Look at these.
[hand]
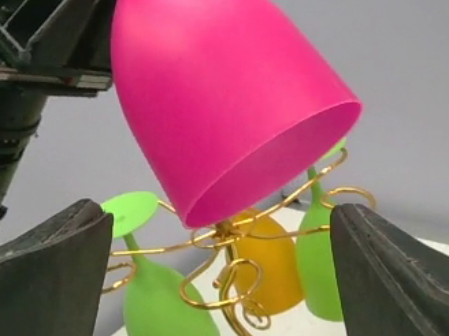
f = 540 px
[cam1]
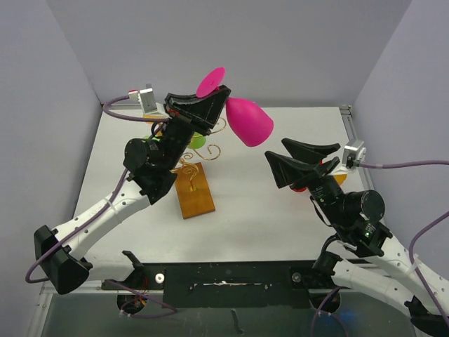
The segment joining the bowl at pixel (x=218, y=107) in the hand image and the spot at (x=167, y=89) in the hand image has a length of 2.2 centimetres.
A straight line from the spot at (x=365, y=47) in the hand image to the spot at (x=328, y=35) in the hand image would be 6.7 centimetres long.
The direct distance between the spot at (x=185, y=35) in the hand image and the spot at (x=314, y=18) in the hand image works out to 71.1 centimetres.
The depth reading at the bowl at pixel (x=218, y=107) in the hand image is 17.1 centimetres.
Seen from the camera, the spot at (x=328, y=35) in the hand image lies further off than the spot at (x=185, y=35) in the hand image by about 66.2 centimetres.
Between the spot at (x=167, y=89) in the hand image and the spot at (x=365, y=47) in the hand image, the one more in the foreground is the spot at (x=167, y=89) in the hand image.
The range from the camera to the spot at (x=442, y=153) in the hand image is 80.8 centimetres.
